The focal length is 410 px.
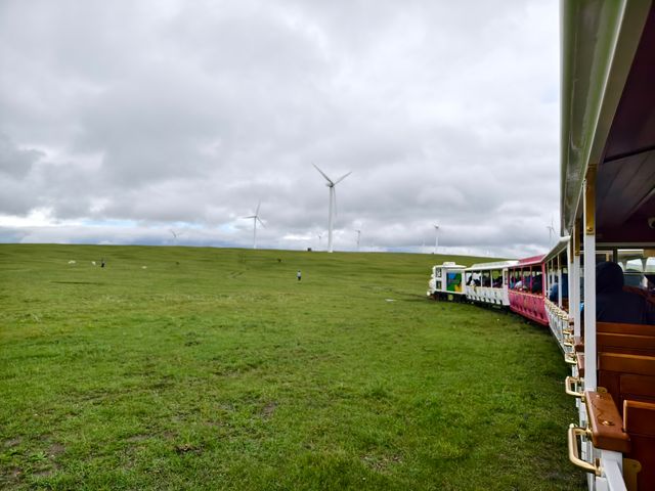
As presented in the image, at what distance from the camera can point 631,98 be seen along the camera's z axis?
2557 millimetres

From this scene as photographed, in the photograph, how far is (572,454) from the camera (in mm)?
2600

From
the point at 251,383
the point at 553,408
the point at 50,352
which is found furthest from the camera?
the point at 50,352

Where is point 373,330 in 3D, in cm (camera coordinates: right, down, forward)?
(180, 338, 1628)

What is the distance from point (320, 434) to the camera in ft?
20.6

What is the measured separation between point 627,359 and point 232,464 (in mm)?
4554

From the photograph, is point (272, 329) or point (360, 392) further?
point (272, 329)

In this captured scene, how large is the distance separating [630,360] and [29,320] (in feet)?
65.2

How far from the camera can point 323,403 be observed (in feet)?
25.2

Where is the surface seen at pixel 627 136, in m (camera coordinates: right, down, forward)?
(2.30, -0.84, 3.16)

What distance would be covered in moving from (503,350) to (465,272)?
20619mm

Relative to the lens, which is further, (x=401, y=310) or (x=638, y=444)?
(x=401, y=310)

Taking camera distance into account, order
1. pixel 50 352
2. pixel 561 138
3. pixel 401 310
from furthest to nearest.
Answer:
pixel 401 310
pixel 50 352
pixel 561 138

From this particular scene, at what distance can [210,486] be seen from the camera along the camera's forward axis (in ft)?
15.7

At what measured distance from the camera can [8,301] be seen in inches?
889

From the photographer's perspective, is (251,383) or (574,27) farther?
(251,383)

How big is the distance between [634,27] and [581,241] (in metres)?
6.63

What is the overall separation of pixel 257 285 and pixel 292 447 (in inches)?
1420

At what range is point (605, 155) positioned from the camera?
3578 millimetres

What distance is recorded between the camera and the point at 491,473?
5.16 meters

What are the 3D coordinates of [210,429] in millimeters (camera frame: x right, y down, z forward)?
(-1819, 2852, 6398)

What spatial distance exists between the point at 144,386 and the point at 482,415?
6652 millimetres

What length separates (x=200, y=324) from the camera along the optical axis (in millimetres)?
16641
